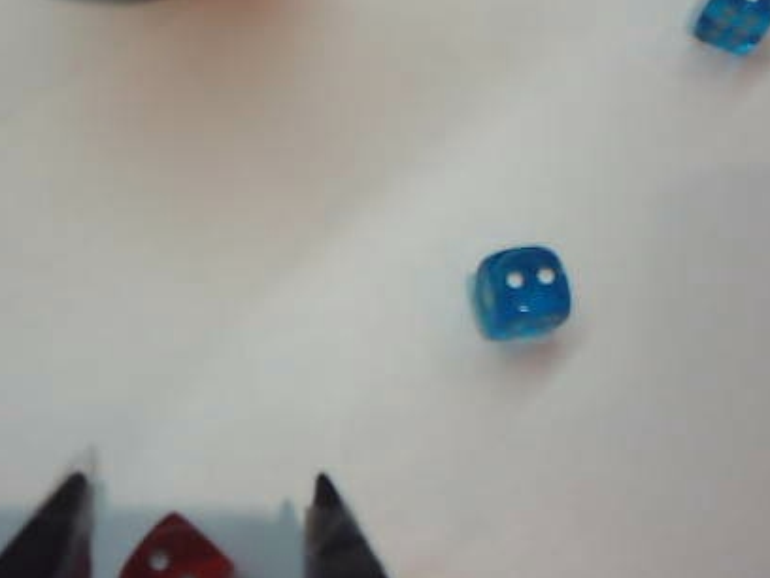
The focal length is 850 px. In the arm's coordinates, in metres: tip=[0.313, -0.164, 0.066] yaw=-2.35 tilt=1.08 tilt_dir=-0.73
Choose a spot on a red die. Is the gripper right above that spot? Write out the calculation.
Red die: at (180, 577)
Spot straight below the gripper: (223, 543)
Gap right in the image: about -0.005 m
Gap up in the image: about -0.005 m
Image right, in the arm's axes = (cos(yaw), sin(yaw)) = (cos(-2.35), sin(-2.35)) = (-0.703, -0.711)
Image up, in the arm's axes = (-sin(yaw), cos(yaw)) = (0.711, -0.703)
Move = gap right * image right + gap up * image up = -0.005 * (-0.703, -0.711) + (-0.005) * (0.711, -0.703) = (0.000, 0.007) m
Goal = tip + move = (0.313, -0.164) + (0.000, 0.007) = (0.313, -0.157) m
Length of the move = sqrt(0.000^2 + 0.007^2) = 0.007 m
Lined up (within 0.02 m)? 0.007 < 0.02, so yes
